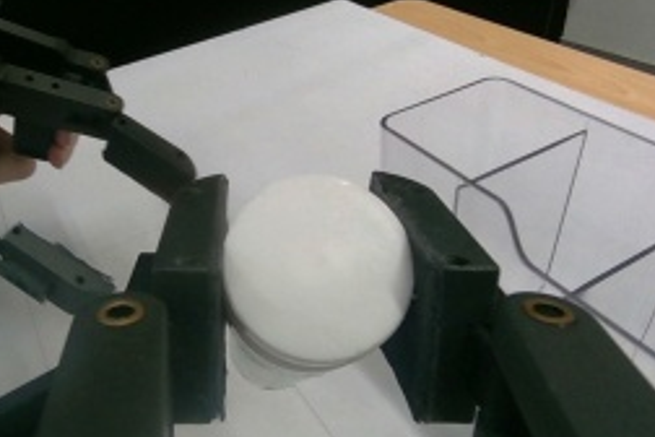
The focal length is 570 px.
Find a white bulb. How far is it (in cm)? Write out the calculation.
Pixel: (315, 248)
Endpoints: (308, 175), (327, 366)
Span in the image = √((327 − 308)² + (366 − 175)²) = 192 px
Real span ≈ 3.0 cm
Distance from the camera = focal length × real span ÷ span in the image = 570 × 3.0 ÷ 192 = 8.9 cm
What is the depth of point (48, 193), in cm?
37.6
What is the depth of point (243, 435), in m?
0.222
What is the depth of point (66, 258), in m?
0.186
